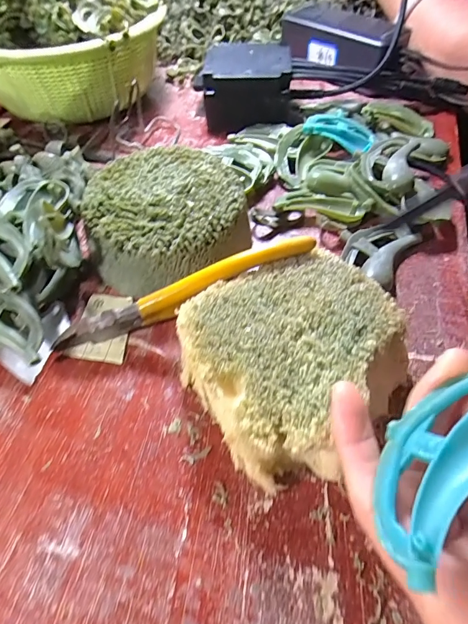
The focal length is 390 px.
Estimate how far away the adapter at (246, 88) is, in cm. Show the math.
Opposite edges: (195, 88), (289, 87)
True size ≈ 8.9 cm
Size in the image = √((289 − 195)² + (88 − 87)²) = 94 px
Distance from the camera = focal length × true size ÷ size in the image = 390 × 8.9 ÷ 94 = 36.9 cm
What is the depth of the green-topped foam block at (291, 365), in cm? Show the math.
Opposite edges: (272, 262), (272, 495)
True size ≈ 11.8 cm
Size in the image = 495 − 262 = 233 px
Distance from the camera = focal length × true size ÷ size in the image = 390 × 11.8 ÷ 233 = 19.8 cm
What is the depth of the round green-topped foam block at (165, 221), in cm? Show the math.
Opposite edges: (94, 246), (240, 179)
True size ≈ 10.7 cm
Size in the image = √((240 − 94)² + (246 − 179)²) = 161 px
Distance from the camera = focal length × true size ÷ size in the image = 390 × 10.7 ÷ 161 = 25.9 cm
